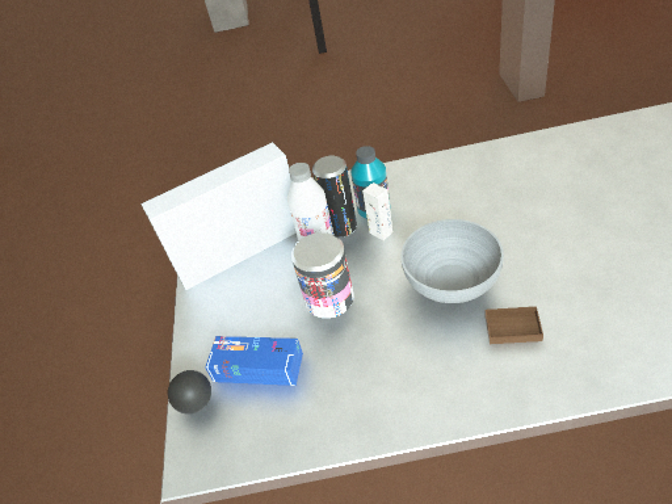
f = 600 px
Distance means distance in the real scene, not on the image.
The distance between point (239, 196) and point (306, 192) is 113 mm.
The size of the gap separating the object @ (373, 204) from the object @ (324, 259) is 105 mm.
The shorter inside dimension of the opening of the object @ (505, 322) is 45 mm.
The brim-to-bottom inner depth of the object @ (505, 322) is 13 mm.
